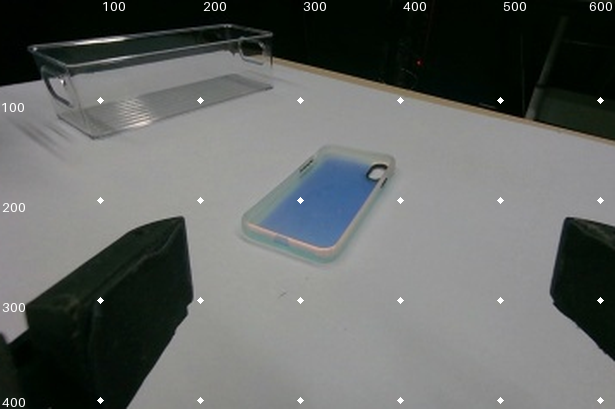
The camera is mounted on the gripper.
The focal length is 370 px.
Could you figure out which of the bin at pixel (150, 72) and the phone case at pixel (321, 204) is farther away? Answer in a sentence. Seen from the camera, of the bin at pixel (150, 72) and the phone case at pixel (321, 204) the further one is the bin.
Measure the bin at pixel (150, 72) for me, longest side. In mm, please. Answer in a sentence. In real life, the bin at pixel (150, 72) is about 262 mm long.
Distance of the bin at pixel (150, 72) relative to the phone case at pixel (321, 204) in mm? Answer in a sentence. The real-world distance between the phone case at pixel (321, 204) and the bin at pixel (150, 72) is approximately 253 mm.
